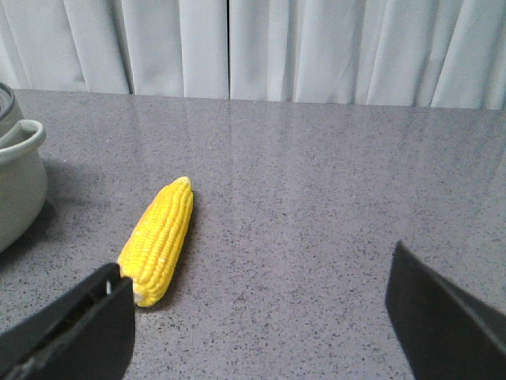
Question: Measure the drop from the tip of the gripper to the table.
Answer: 19.6 cm.

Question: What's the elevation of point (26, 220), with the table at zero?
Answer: 3.0 cm.

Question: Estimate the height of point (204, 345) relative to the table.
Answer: 0.0 cm.

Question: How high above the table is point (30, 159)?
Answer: 8.2 cm.

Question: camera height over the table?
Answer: 28.7 cm.

